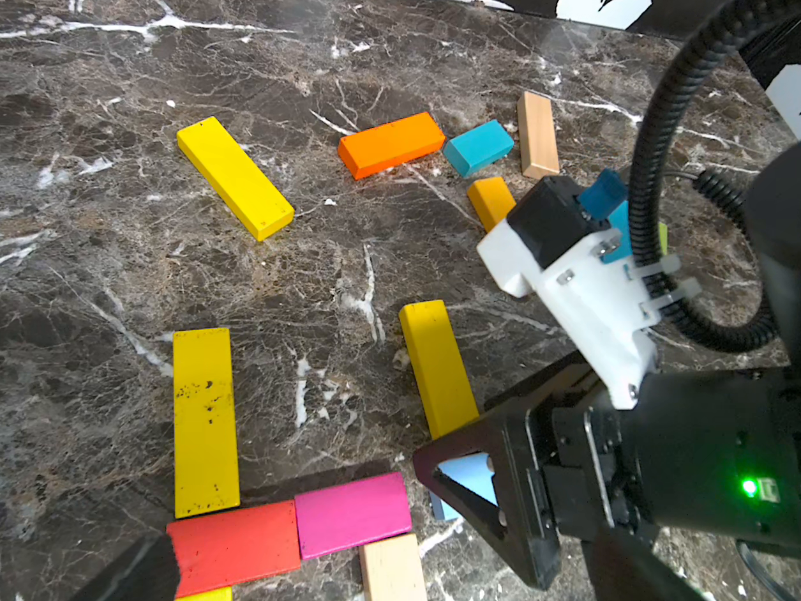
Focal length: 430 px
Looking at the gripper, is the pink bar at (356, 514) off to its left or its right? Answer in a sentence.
To grasp the pink bar at (356, 514), the jaws have to slide left.
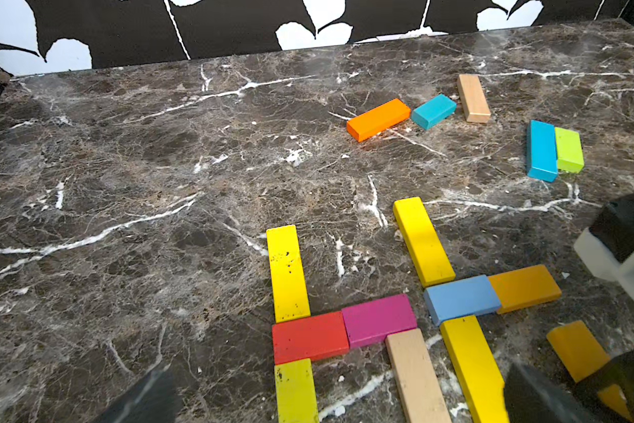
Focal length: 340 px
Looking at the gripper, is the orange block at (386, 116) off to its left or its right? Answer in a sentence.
To grasp the orange block at (386, 116), the jaws have to slide right.
